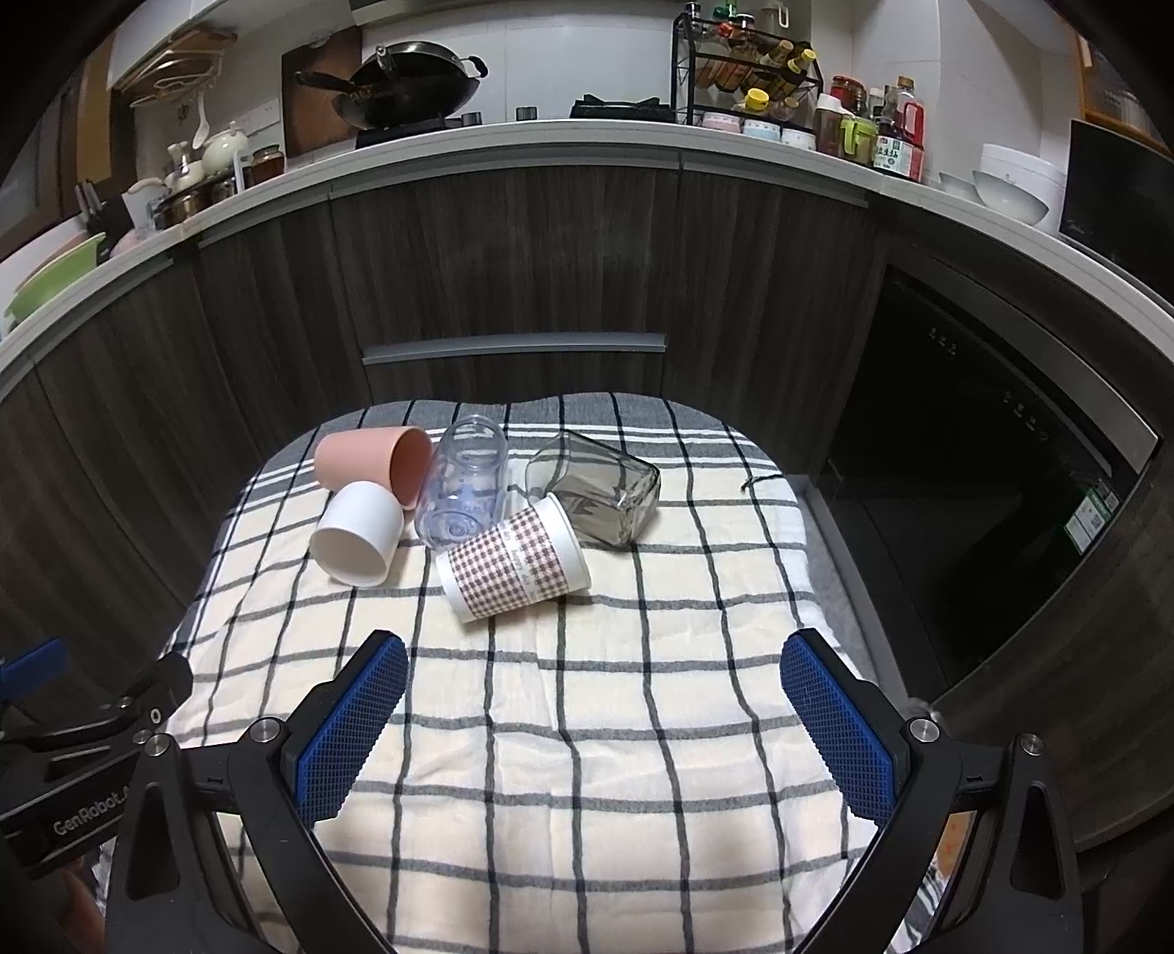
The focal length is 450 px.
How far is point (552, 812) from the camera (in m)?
0.220
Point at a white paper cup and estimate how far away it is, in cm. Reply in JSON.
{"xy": [356, 534], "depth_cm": 29.5}
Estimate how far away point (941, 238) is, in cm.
46.7
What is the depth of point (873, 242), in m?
0.632
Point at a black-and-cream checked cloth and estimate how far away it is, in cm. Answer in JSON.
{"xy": [596, 770], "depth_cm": 24.2}
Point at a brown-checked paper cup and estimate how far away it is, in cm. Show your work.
Pixel: (523, 561)
Edge pixels: (446, 594), (575, 537)
Apparent size = √((575 − 446)² + (594 − 537)²) = 141 px
True size ≈ 9.5 cm
Distance from the camera = focal length × true size / apparent size = 450 × 9.5 / 141 = 30.3 cm
